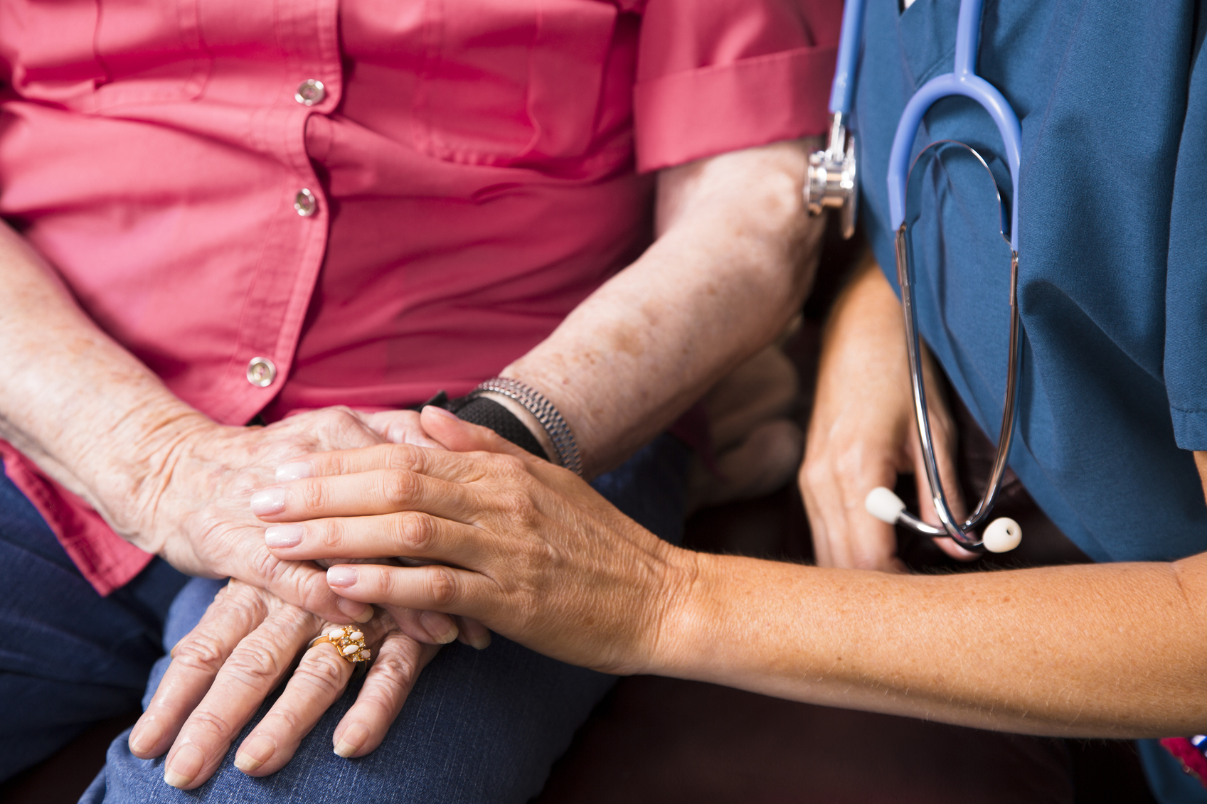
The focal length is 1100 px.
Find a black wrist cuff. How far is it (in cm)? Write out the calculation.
Position in the image: (491, 420)
Endpoints: (437, 394), (548, 456)
Size in the image = √((548 − 437)² + (456 − 394)²) = 127 px
True size ≈ 4.9 cm
Depth = focal length × true size / size in the image = 1100 × 4.9 / 127 = 42.4 cm
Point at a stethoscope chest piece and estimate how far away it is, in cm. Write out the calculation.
Position in the image: (834, 178)
Endpoints: (836, 112), (843, 235)
Size in the image = √((843 − 836)² + (235 − 112)²) = 123 px
True size ≈ 5.5 cm
Depth = focal length × true size / size in the image = 1100 × 5.5 / 123 = 49.2 cm
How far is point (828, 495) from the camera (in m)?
0.490
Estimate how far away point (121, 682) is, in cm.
47.1
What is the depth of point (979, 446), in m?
0.470
